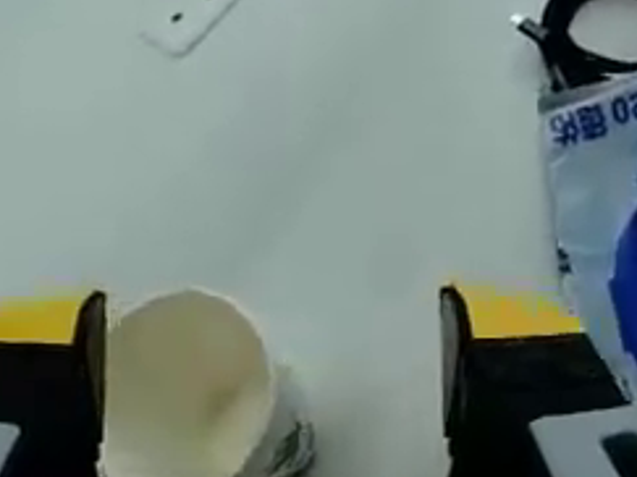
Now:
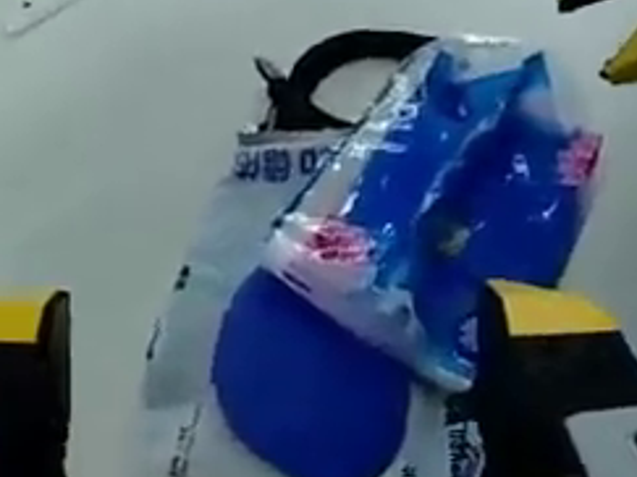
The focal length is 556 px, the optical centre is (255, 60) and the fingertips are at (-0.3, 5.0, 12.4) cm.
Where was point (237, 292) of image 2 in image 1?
[616, 257]
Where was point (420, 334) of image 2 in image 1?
out of view
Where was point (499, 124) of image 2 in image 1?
out of view
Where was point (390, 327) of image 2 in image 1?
out of view
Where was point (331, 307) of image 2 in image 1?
out of view
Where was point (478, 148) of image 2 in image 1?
out of view
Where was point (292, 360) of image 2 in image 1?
out of view
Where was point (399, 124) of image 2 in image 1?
out of view
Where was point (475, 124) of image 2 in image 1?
out of view
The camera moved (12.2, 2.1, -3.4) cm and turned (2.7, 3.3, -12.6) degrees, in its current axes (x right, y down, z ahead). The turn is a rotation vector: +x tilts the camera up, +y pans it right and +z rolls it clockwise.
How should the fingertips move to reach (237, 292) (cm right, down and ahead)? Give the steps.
Same point in image 1: (616, 257)
Lens distortion: too large to triangulate
Depth ≈ 21.8 cm
Right of the camera ≈ -0.7 cm
Down from the camera ≈ 9.7 cm
Offset = (right, down, depth) − fingertips = (-0.7, 9.7, 21.8) − (-0.3, 5.0, 12.4) = (-0.4, 4.7, 9.4) cm
Would the fingertips close on that exact spot? no
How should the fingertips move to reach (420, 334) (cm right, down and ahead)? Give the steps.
Same point in image 1: out of view, so can't triangulate
Depth ≈ 16.6 cm
Right of the camera ≈ 5.6 cm
Down from the camera ≈ 9.2 cm
Offset = (right, down, depth) − fingertips = (5.6, 9.2, 16.6) − (-0.3, 5.0, 12.4) = (5.9, 4.2, 4.2) cm
Would the fingertips close on that exact spot? no
